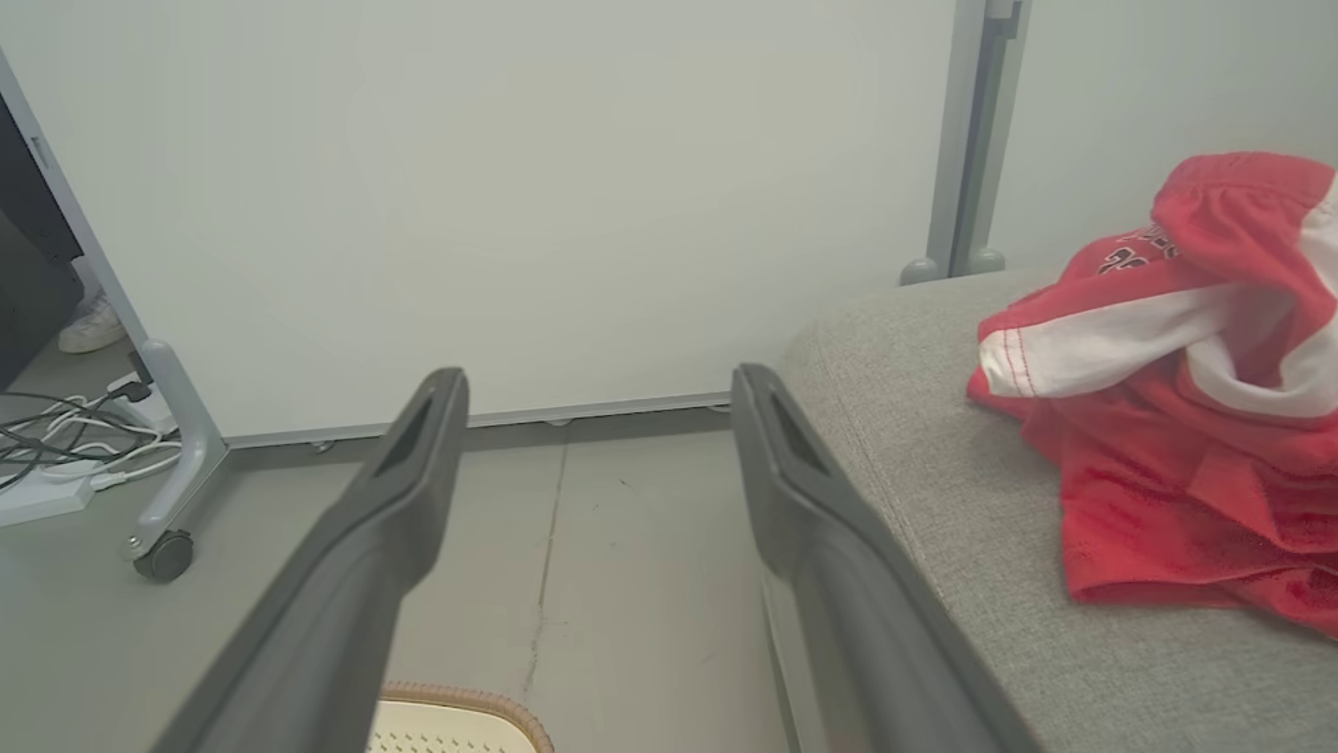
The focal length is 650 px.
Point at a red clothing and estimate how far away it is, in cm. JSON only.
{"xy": [1212, 373], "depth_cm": 22.0}
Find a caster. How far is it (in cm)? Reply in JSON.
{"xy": [163, 562], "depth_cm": 78.9}
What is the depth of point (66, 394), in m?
1.265
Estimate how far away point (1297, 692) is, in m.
0.195
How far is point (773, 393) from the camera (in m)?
0.099
